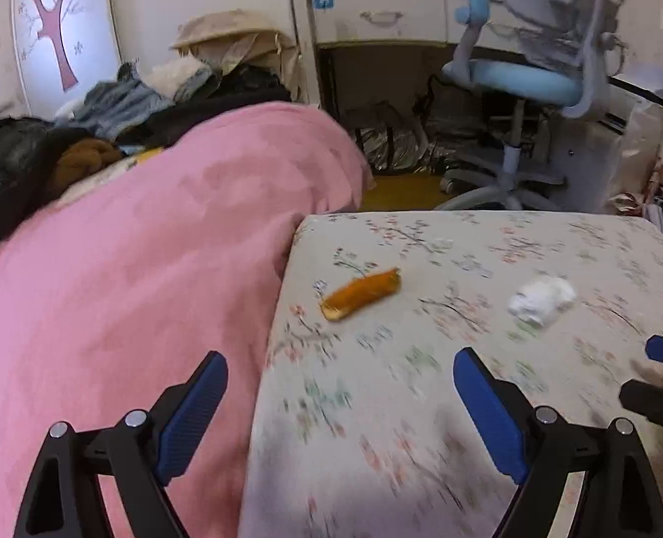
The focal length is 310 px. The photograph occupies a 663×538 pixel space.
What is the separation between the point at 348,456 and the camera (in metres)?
0.143

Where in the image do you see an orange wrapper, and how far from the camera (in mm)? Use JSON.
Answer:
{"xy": [360, 293], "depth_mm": 216}

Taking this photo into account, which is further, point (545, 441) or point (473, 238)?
point (473, 238)

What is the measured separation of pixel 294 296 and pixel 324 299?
2.6 cm

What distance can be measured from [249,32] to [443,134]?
0.887 meters

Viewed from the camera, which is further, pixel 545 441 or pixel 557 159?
pixel 557 159

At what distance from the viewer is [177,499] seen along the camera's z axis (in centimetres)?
11.2

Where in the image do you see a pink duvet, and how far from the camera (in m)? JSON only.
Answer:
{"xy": [115, 286], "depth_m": 0.186}

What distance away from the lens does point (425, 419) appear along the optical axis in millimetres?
154

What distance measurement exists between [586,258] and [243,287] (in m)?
0.315

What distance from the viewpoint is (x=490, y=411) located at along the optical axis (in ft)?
0.251

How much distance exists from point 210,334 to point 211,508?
0.353 ft

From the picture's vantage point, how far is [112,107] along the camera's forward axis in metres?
0.551

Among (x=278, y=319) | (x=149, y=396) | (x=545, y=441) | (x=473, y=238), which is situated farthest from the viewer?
(x=473, y=238)

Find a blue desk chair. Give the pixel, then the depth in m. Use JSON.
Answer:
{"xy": [531, 81], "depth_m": 0.487}

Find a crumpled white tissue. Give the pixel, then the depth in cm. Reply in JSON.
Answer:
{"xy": [542, 298], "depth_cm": 19.8}

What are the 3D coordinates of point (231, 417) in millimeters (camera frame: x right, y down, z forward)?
(-59, 87, 159)

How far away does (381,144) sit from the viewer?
3.881ft

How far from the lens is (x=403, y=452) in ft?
0.464

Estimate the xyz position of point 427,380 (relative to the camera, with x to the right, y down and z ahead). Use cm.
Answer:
(5.8, 6.8, 17.2)

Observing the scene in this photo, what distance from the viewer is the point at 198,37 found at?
584mm

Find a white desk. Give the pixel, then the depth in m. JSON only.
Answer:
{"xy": [391, 16], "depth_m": 0.687}

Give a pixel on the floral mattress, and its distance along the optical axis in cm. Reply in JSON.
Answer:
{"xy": [391, 411], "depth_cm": 16.1}
